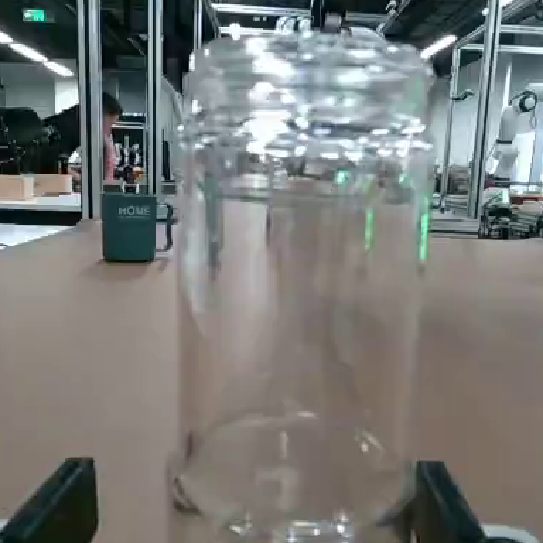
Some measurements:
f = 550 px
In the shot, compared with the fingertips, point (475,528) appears lower.
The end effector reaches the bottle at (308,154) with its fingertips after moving 0.5 inches right, 3.2 inches up and 1.6 inches back.
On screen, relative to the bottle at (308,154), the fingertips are lower.
